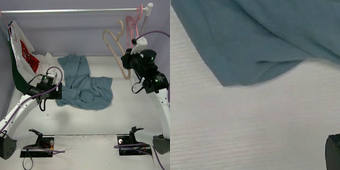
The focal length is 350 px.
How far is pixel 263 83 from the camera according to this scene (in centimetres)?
28.3

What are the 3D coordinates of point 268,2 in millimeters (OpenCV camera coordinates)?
(8, -53, 222)

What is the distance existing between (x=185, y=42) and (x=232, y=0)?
6.4cm

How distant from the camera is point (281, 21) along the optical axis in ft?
0.75

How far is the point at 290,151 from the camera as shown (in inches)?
11.74

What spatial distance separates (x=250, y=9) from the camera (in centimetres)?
22.5

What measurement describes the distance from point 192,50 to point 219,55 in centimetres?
4.0

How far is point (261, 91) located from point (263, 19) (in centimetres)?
7.5

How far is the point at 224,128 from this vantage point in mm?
288

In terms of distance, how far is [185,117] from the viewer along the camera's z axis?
28.2 cm

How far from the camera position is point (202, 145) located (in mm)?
289

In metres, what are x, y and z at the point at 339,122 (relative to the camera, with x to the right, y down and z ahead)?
(0.073, 0.032, 0.297)

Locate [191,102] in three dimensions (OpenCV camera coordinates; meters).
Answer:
(-0.052, 0.014, 0.280)

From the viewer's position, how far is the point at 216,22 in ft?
0.74

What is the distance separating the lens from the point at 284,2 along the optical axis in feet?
0.73
